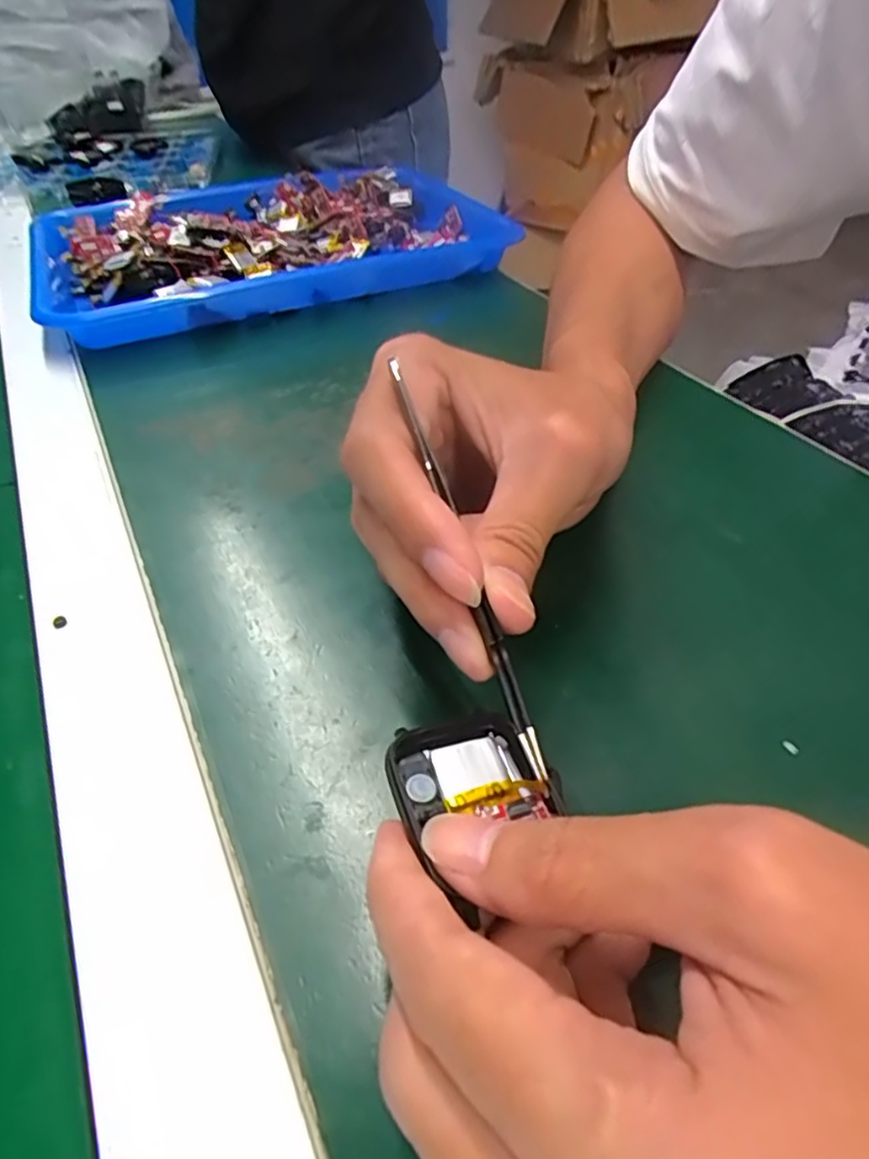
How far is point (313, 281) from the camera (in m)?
0.498
